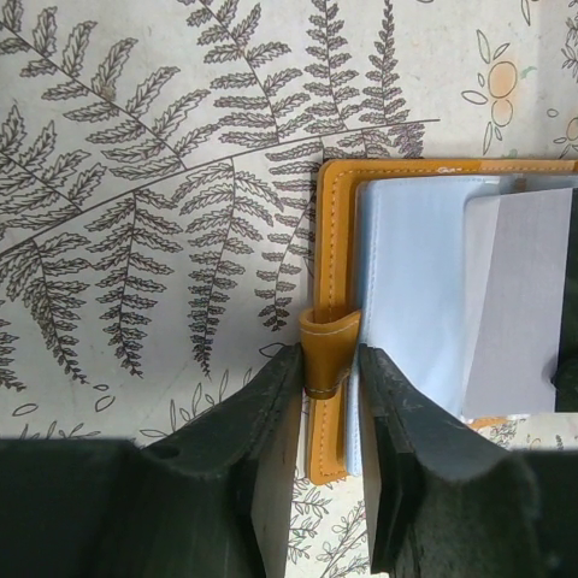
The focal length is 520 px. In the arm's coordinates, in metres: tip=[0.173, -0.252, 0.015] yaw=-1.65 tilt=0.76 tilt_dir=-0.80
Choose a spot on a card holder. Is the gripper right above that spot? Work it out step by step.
Card holder: at (331, 319)
Going straight down, the gripper lands at: (332, 359)
Gap right in the image ≈ 0.002 m
Gap up in the image ≈ 0.010 m
Image right, in the arm's axes = (cos(yaw), sin(yaw)) = (cos(-1.65), sin(-1.65)) = (-0.079, -0.997)
Image up, in the arm's axes = (-sin(yaw), cos(yaw)) = (0.997, -0.079)
Move = gap right * image right + gap up * image up = 0.002 * (-0.079, -0.997) + 0.010 * (0.997, -0.079) = (0.010, -0.003) m
Target = tip + move = (0.173, -0.252) + (0.010, -0.003) = (0.183, -0.255) m
Distance to move = sqrt(0.010^2 + (-0.003)^2) = 0.010 m
Lined up (within 0.02 m)? 0.010 < 0.02, so yes
